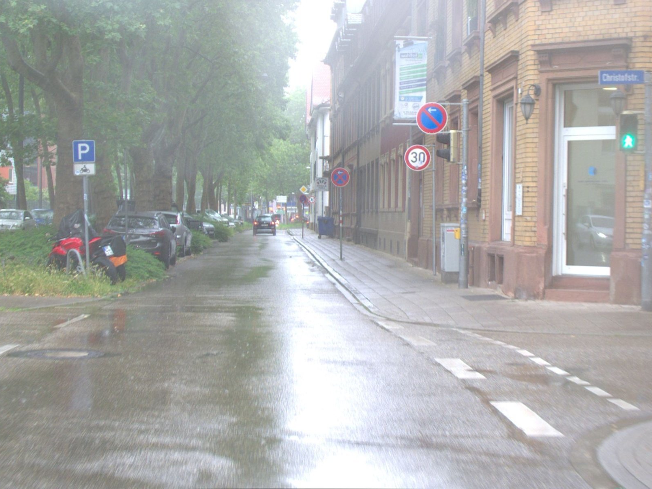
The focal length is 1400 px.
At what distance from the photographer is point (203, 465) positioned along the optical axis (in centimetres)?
808

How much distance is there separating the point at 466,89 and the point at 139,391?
20.9m

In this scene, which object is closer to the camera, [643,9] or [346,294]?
[643,9]

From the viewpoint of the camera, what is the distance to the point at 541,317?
20.2 m

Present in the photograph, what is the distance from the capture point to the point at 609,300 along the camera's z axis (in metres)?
21.3

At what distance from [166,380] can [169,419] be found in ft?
6.77

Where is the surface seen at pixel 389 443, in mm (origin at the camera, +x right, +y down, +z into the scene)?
(414, 1286, 9085)

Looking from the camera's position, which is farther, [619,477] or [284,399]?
[284,399]

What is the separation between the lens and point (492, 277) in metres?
25.8

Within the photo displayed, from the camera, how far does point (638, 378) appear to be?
42.2ft

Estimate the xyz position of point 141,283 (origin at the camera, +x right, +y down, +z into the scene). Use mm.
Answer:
(-3870, 808, 29152)

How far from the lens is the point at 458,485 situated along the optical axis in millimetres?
7763

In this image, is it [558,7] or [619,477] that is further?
[558,7]

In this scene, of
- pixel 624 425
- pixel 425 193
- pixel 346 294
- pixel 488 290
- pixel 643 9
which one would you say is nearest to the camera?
pixel 624 425

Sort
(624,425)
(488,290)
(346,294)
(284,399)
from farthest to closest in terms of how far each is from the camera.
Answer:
(346,294) > (488,290) > (284,399) > (624,425)

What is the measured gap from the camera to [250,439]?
904 centimetres

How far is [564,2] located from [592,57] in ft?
3.37

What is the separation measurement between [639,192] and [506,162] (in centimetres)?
456

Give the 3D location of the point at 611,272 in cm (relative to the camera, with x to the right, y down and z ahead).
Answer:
(441, 43, 2170)

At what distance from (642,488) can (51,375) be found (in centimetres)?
1747

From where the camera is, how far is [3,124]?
32.9m

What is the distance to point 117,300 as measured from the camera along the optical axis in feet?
84.0

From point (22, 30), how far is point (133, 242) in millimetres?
4874
